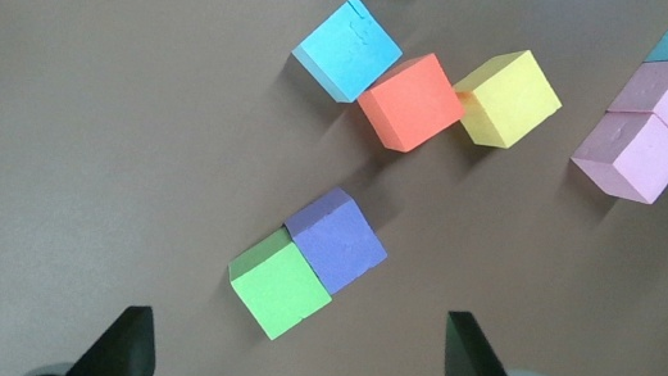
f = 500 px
fingertips—the purple block near [337, 239] distance? I need it in millimeters. Number only.
=> 240
The green cube near [282, 285] is on the left or the right of the end effector?
=> left
Determine if the end effector, advanced 93 mm along its pointing direction, would still be short of the green cube near [282, 285].
=> Yes
